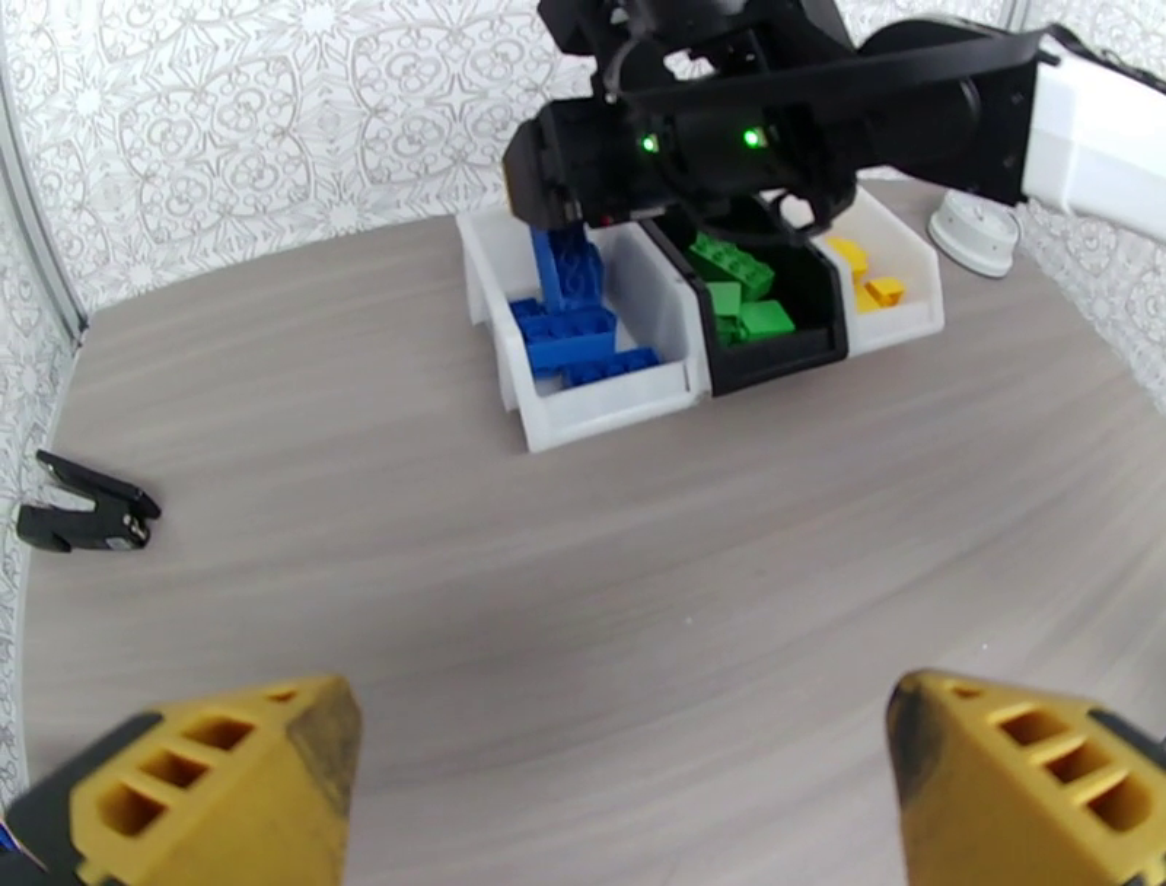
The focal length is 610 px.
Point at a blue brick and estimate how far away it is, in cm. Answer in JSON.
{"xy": [576, 337], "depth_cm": 38.5}
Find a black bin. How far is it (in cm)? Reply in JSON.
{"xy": [808, 287], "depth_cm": 43.2}
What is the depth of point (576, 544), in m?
0.342
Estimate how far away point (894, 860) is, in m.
0.227
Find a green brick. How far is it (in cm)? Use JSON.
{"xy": [763, 318], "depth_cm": 42.9}
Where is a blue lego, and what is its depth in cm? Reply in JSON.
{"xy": [580, 373], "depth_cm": 39.5}
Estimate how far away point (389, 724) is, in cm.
26.4
